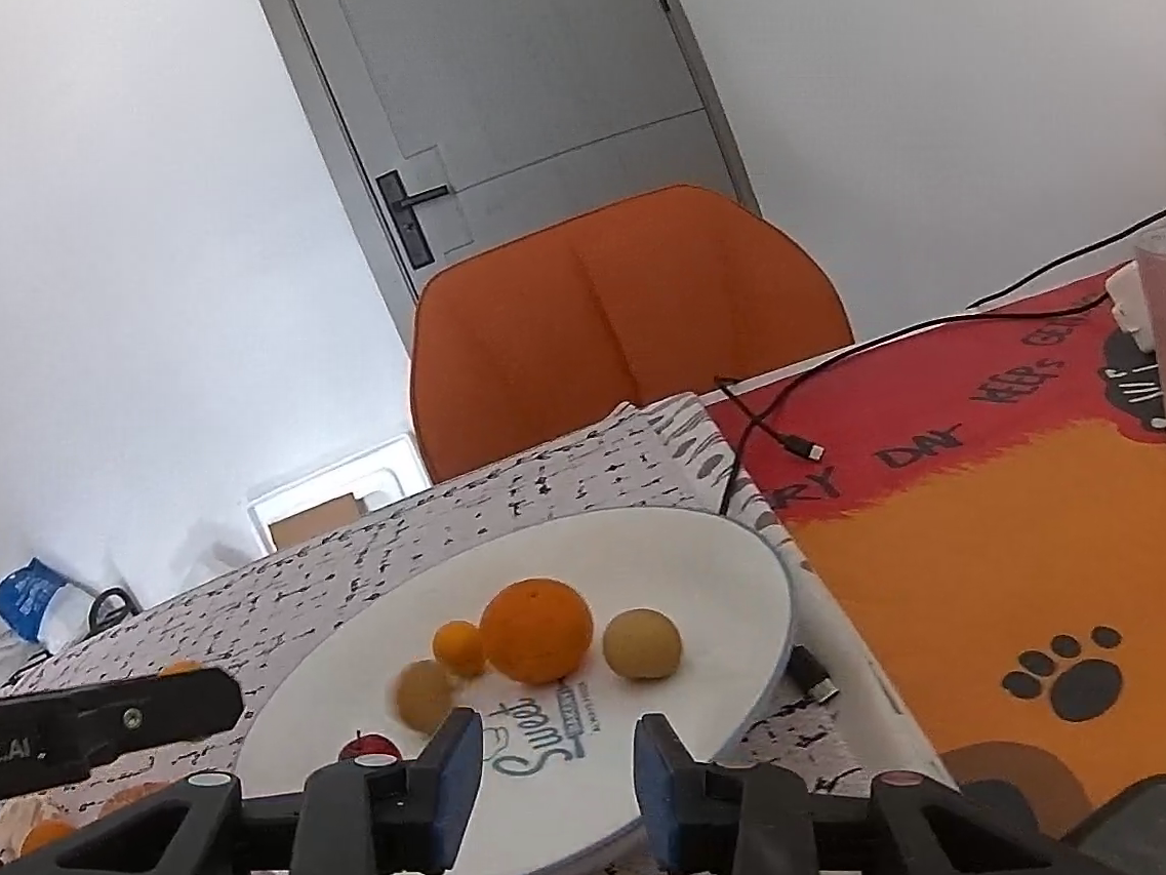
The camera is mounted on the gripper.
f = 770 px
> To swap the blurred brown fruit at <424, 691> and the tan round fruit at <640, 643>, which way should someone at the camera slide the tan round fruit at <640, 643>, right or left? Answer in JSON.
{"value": "left"}
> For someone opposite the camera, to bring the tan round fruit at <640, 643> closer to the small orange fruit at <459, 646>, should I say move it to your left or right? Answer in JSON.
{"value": "right"}
